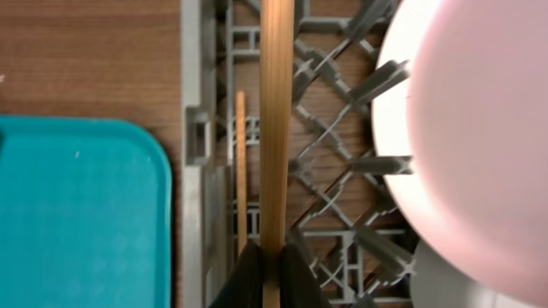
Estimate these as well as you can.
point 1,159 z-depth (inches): 9.2
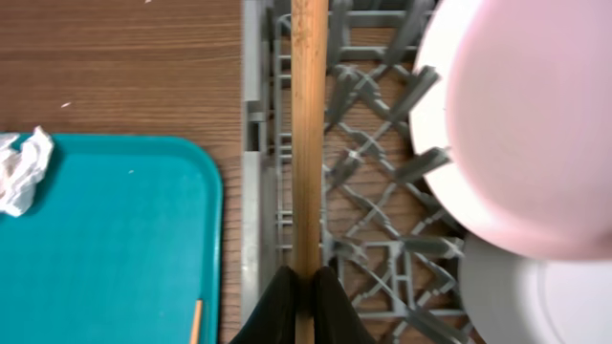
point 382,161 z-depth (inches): 10.0
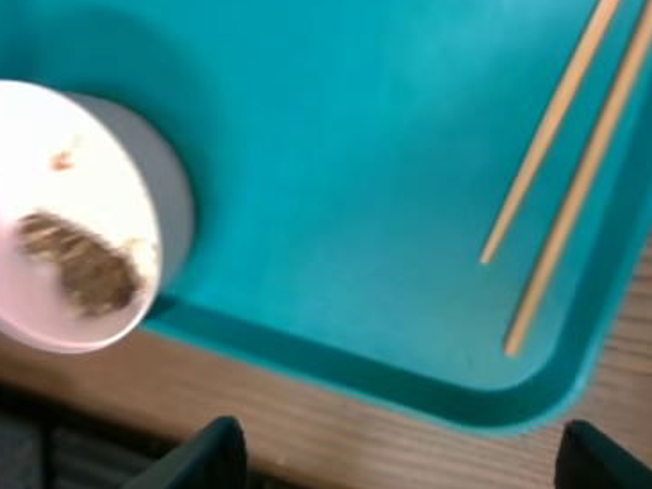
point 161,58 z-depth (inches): 10.4
